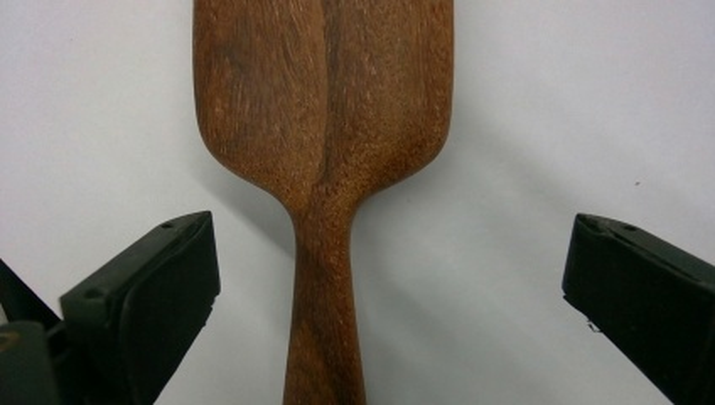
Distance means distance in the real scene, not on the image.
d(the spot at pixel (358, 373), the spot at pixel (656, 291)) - 8.2 cm.
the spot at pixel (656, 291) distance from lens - 6.7 cm.
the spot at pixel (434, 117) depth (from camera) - 11.3 cm.
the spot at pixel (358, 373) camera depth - 11.4 cm.
